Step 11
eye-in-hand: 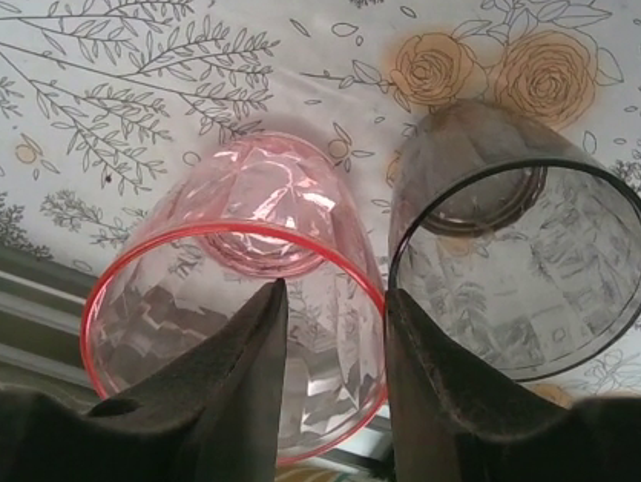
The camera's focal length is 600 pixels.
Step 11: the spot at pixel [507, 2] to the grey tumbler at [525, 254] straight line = 91 mm
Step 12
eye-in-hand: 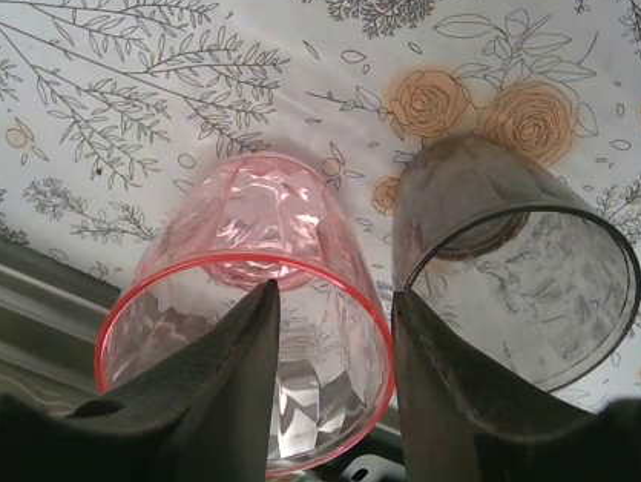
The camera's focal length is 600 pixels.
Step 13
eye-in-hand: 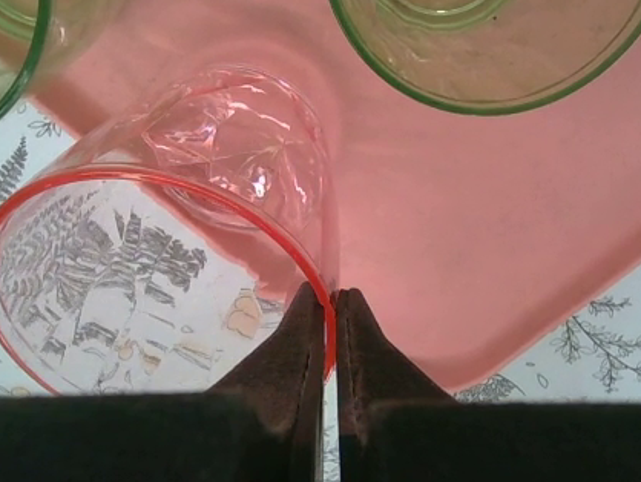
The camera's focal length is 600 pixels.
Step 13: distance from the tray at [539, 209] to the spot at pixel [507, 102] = 104 mm
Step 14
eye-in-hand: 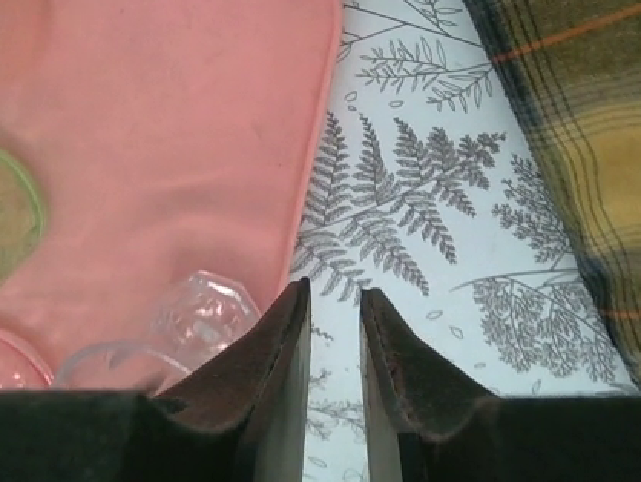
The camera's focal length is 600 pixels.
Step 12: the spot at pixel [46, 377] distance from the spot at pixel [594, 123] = 265 mm
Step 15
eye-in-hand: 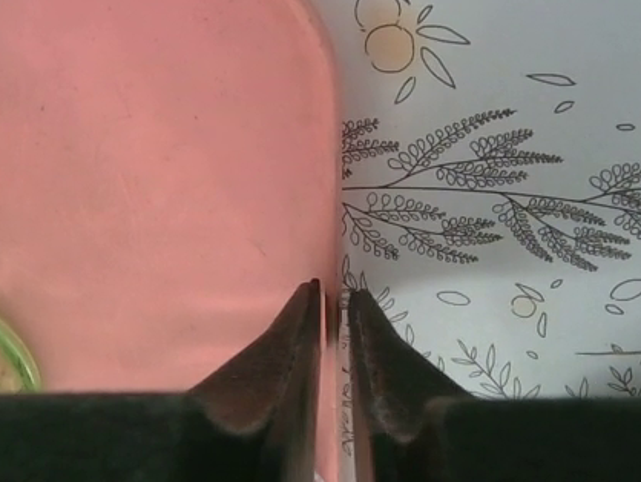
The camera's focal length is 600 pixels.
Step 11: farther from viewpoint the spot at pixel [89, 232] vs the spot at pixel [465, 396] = the spot at pixel [89, 232]
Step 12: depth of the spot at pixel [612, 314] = 179 mm
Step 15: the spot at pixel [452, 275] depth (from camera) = 144 mm
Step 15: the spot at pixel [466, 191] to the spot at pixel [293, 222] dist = 43 mm
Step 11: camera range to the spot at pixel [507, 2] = 197 mm
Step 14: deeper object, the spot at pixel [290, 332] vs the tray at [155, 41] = the tray at [155, 41]
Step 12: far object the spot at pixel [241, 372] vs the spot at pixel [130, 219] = the spot at pixel [130, 219]
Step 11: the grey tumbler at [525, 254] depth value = 226 mm
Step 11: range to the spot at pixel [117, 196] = 239 mm
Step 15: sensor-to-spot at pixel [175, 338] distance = 179 mm
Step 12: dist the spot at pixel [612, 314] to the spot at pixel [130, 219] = 181 mm
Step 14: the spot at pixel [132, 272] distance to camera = 265 mm
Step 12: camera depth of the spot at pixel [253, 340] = 108 mm
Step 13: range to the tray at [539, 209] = 227 mm
